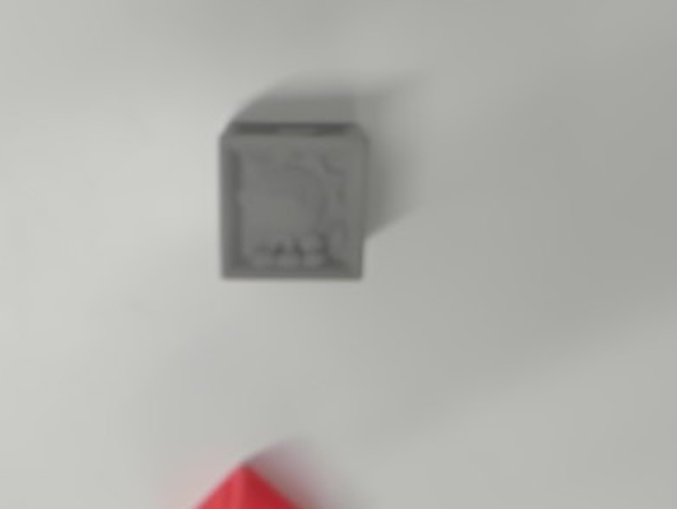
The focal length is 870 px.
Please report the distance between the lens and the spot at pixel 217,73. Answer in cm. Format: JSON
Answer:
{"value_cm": 36.1}
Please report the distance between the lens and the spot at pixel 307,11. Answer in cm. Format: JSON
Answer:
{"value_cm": 35.7}
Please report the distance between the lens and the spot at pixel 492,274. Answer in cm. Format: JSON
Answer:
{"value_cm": 38.5}
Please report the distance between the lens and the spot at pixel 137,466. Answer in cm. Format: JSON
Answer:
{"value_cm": 40.0}
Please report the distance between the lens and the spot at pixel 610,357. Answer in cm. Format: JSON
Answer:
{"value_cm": 39.7}
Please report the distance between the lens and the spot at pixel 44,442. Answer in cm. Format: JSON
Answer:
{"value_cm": 39.5}
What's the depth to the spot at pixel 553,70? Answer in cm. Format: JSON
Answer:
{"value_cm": 36.6}
